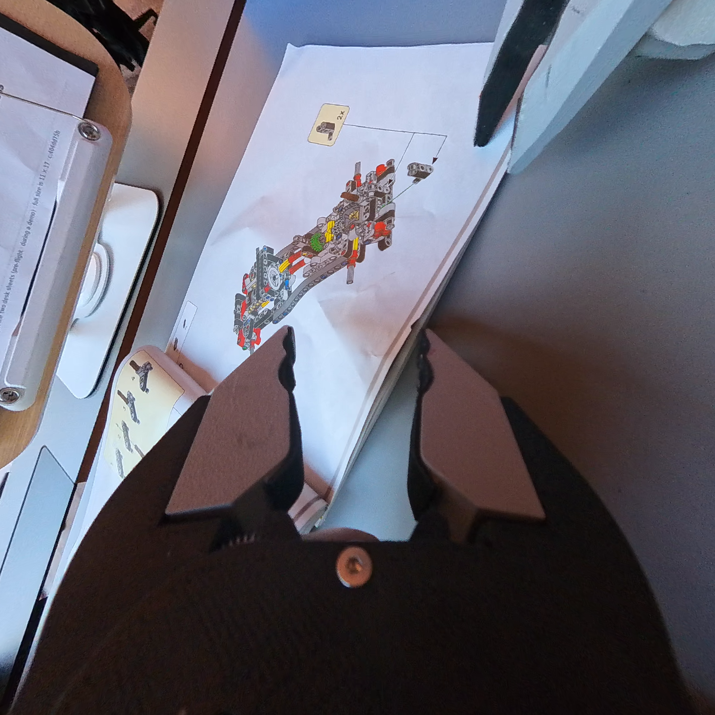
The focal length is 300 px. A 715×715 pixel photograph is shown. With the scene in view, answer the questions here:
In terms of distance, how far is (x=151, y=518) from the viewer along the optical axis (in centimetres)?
6.0

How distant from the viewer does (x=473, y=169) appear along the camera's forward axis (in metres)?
0.153

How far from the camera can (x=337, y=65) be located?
0.208 m

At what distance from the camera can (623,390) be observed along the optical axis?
0.116 m

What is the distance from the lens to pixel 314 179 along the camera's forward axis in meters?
0.202

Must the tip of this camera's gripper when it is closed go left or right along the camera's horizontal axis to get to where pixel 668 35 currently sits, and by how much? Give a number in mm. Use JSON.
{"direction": "right", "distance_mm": 96}

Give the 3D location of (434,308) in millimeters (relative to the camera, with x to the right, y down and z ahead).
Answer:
(39, -25, 154)

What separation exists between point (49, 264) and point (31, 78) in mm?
123

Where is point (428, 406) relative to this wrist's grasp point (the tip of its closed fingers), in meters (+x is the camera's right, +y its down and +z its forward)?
(0.021, 0.029, -0.065)

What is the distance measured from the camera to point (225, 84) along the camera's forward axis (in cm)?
27.3

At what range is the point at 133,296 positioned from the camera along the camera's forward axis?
296 millimetres

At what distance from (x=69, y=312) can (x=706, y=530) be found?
0.364 meters

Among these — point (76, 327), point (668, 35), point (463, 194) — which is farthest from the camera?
point (76, 327)

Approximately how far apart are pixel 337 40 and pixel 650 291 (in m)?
0.258

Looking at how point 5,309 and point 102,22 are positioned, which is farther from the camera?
point 102,22

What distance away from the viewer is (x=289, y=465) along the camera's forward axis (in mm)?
71

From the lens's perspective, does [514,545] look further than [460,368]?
No

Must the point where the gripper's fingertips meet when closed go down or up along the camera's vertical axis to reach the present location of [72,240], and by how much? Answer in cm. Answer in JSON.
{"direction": "up", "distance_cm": 6.7}

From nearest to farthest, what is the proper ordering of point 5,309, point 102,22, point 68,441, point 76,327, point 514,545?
1. point 514,545
2. point 5,309
3. point 68,441
4. point 76,327
5. point 102,22

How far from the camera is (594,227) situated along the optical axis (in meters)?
0.128

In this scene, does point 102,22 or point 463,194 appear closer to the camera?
point 463,194

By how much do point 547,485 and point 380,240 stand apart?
14.4 centimetres

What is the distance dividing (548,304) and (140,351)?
0.883 ft

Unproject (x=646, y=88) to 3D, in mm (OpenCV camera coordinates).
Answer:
(121, -113, 126)

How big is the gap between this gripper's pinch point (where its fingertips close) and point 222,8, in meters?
0.379

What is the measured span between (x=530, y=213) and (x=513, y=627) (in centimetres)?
15.5

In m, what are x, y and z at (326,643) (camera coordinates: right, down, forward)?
(-0.004, 0.040, 0.042)
